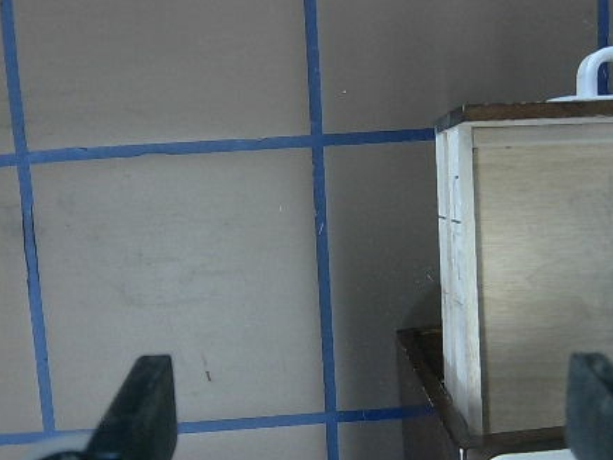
Could you estimate how far the spot at pixel (75, 441) is from the camera, in cm? Number only. 56
Could you estimate how far the spot at pixel (14, 401) is from the camera, in cm? Number only. 56
Could you estimate how far the spot at pixel (213, 241) is from the camera, in cm? Number only. 55
Could you estimate how far the spot at pixel (485, 380) is from the camera, in cm? Number only. 43
